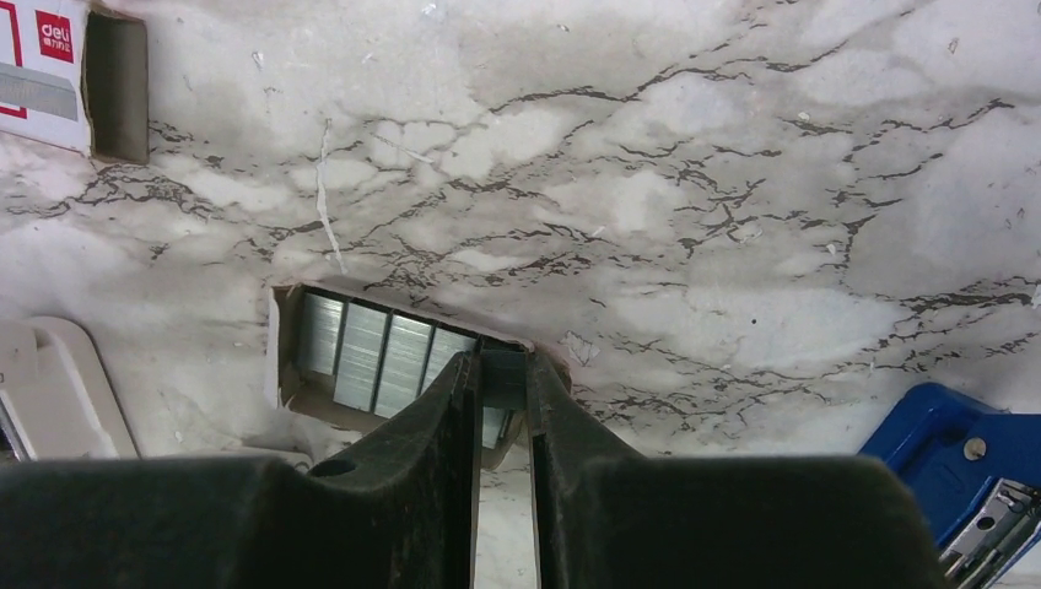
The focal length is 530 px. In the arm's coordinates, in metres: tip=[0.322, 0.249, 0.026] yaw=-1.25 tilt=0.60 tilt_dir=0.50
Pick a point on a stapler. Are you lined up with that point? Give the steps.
Stapler: pixel (959, 448)
Where the gripper would land if lowered vertically: (504, 365)
Offset right in the picture ≈ 0.118 m
Offset up in the picture ≈ -0.016 m
Picture right, in the arm's axes = (cos(yaw), sin(yaw)) = (cos(-1.25), sin(-1.25)) = (0.315, -0.949)
Picture up, in the arm's axes = (-sin(yaw), cos(yaw)) = (0.949, 0.315)
Move = offset right × picture right + offset up × picture up = 0.118 × (0.315, -0.949) + (-0.016) × (0.949, 0.315) = (0.022, -0.117) m
Target = tip + move = (0.322, 0.249) + (0.022, -0.117) = (0.344, 0.132) m
Length of the move = √(0.022² + (-0.117)²) = 0.119 m
Lined up (within 0.02 m)? 0.119 ≥ 0.02, so no
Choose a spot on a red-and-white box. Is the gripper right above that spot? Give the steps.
Red-and-white box: pixel (74, 46)
Where the gripper would land if lowered vertically: (504, 365)
Offset right in the picture ≈ -0.101 m
Offset up in the picture ≈ 0.084 m
Picture right, in the arm's axes = (cos(yaw), sin(yaw)) = (cos(-1.25), sin(-1.25)) = (0.315, -0.949)
Picture up, in the arm's axes = (-sin(yaw), cos(yaw)) = (0.949, 0.315)
Move = offset right × picture right + offset up × picture up = -0.101 × (0.315, -0.949) + 0.084 × (0.949, 0.315) = (0.048, 0.122) m
Target = tip + move = (0.322, 0.249) + (0.048, 0.122) = (0.370, 0.371) m
Length of the move = √(0.048² + 0.122²) = 0.131 m
Lined up (within 0.02 m)? 0.131 ≥ 0.02, so no
